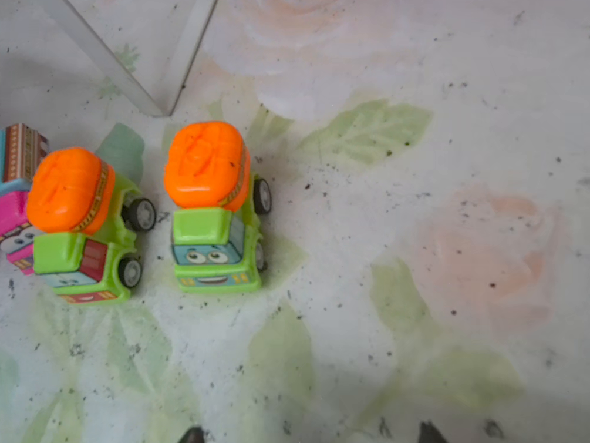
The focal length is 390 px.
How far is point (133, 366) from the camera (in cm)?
14.5
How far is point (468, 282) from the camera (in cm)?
12.6
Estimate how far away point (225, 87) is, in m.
0.188
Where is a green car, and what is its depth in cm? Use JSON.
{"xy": [216, 238], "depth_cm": 12.2}
